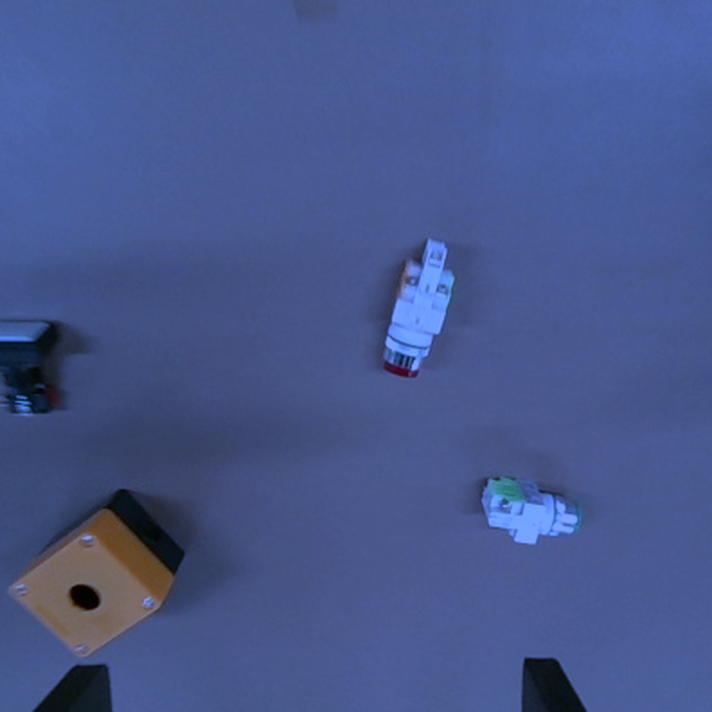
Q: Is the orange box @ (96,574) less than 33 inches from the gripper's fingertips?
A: Yes.
